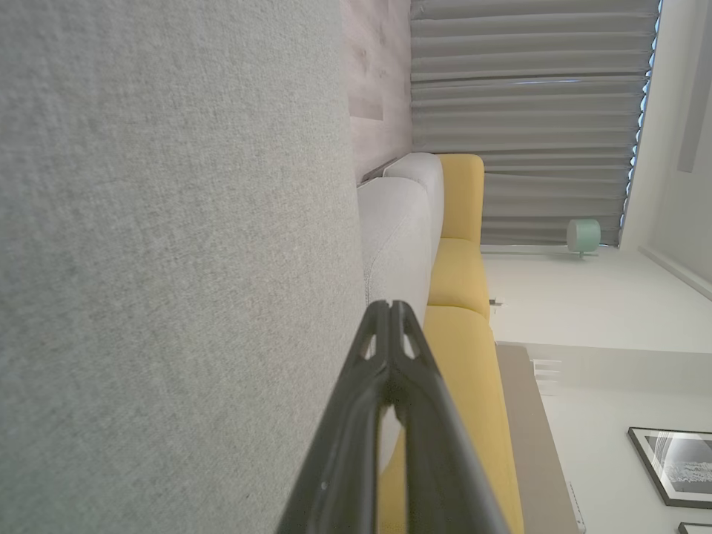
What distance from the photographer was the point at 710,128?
97.86 inches

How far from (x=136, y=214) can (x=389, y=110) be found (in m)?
2.543

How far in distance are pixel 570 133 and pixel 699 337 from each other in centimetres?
205.3

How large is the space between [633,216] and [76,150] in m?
4.068

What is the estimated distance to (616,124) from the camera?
3.009 metres

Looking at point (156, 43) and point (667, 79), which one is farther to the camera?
point (667, 79)

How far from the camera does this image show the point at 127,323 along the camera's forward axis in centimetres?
12.8

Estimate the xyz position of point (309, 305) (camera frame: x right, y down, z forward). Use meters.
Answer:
(-0.032, 0.027, 0.256)

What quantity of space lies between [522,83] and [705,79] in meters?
1.380

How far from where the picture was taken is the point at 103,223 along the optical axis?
119 millimetres

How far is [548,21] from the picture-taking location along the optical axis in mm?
2911

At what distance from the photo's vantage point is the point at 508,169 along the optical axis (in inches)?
132.81

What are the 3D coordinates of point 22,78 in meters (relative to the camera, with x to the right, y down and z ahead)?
(-0.086, -0.049, 0.098)

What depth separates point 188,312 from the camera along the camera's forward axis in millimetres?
152

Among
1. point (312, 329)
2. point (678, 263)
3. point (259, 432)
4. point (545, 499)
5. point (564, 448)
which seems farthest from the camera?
point (678, 263)

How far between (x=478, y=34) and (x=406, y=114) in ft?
3.024

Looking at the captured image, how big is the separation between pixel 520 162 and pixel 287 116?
3.588 meters

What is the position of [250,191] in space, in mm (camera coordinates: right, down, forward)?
(-52, -38, 189)

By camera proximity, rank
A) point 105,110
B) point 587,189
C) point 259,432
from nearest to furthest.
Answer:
point 105,110, point 259,432, point 587,189

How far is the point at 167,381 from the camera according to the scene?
5.60 inches

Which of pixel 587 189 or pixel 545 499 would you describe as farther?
pixel 587 189

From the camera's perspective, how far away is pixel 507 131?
10.722 ft
